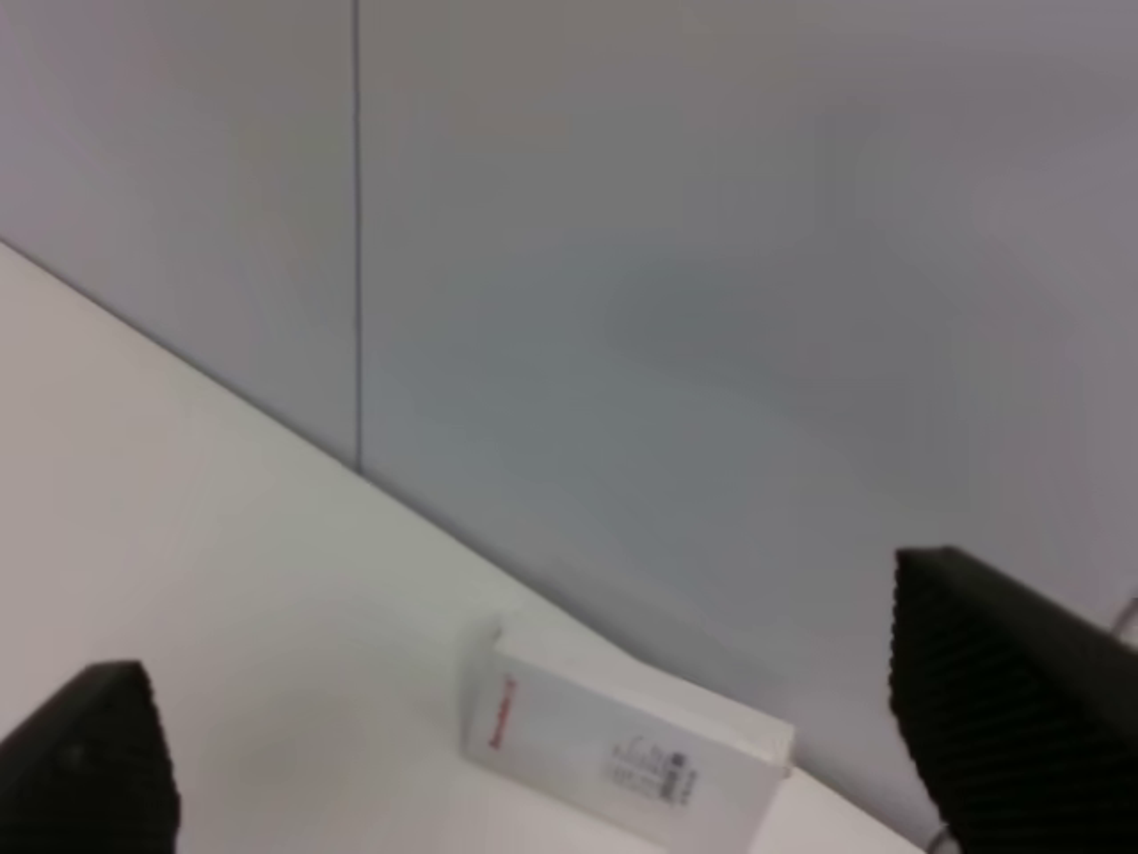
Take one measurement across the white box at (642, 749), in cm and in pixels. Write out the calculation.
Physical size ~ 14.9 cm
Endpoints: (482, 678), (768, 805)
Size in the image = sqrt((768 - 482)**2 + (805 - 678)**2) = 313 px
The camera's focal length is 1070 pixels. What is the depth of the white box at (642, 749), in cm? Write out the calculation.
Depth = focal length * physical size / size in the image = 1070 * 14.9 / 313 = 50.9 cm
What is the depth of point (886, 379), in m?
0.41
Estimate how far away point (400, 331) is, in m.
0.60
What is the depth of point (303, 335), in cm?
66.9
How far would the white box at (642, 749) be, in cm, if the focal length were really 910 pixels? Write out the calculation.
Depth = focal length * physical size / size in the image = 910 * 14.9 / 313 = 43.3 cm
